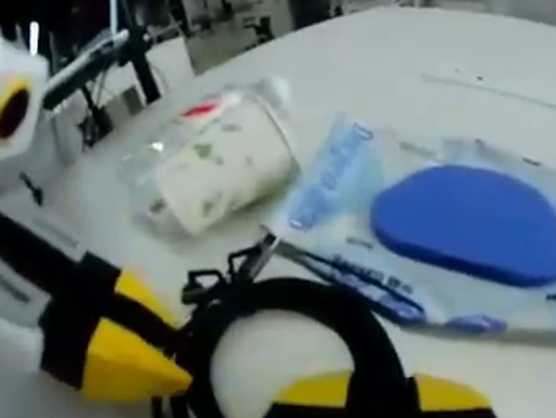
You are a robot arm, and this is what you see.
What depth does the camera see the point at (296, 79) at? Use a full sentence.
The point at (296, 79) sits 418 mm from the camera.
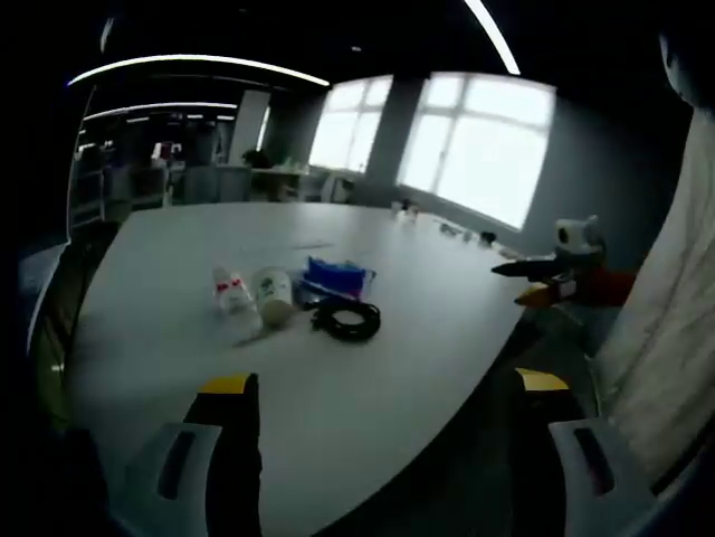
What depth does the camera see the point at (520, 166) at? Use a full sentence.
The point at (520, 166) sits 1943 mm from the camera.
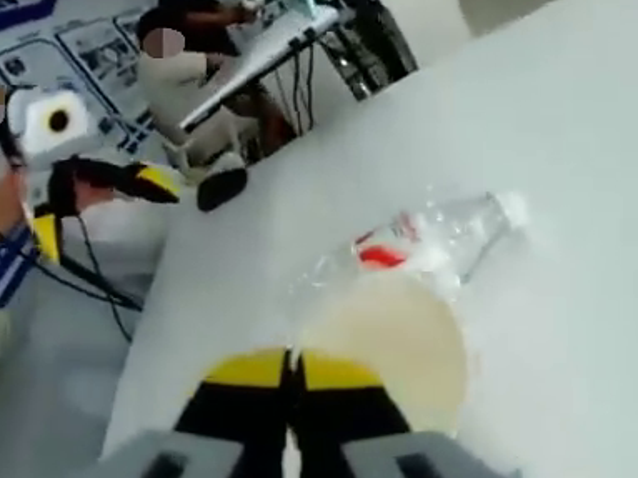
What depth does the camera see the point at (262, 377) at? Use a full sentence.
The point at (262, 377) sits 95 mm from the camera.
